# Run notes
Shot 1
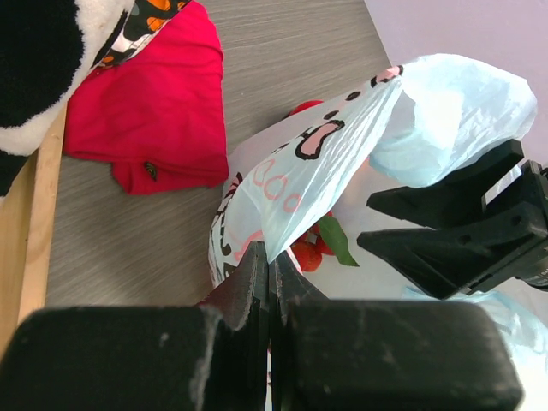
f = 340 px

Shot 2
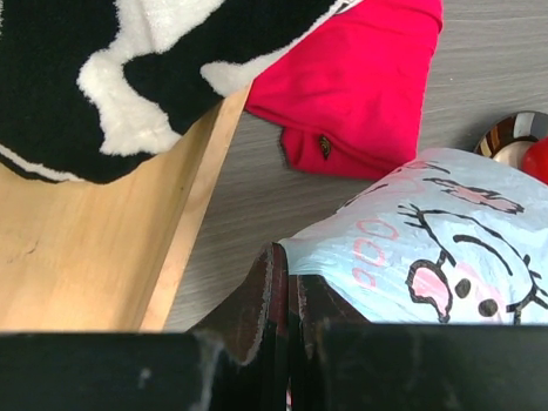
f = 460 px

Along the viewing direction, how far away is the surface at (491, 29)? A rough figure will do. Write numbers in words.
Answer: Fifty-two centimetres.
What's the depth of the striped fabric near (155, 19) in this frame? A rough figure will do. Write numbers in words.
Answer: Nineteen centimetres.
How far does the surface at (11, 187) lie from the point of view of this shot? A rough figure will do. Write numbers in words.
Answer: Thirty-four centimetres.
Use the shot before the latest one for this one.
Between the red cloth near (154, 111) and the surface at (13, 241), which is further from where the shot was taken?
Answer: The red cloth near (154, 111).
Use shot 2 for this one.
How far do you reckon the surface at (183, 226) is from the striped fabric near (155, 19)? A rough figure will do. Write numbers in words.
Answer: Seventeen centimetres.
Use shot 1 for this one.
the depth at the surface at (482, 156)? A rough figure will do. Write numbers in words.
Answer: Twenty-four centimetres.
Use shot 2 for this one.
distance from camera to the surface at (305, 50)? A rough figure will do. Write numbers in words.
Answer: Forty-one centimetres.
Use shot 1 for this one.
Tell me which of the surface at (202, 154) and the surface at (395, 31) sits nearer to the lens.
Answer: The surface at (202, 154).
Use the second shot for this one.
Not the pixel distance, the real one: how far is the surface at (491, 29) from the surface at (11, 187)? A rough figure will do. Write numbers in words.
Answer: Fifty-one centimetres.
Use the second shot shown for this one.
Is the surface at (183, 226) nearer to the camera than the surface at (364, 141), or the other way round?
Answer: The surface at (183, 226).
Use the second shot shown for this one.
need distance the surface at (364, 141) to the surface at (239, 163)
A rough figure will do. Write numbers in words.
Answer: Twelve centimetres.
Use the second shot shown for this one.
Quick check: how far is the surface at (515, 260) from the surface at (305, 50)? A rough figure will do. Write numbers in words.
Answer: Thirty centimetres.
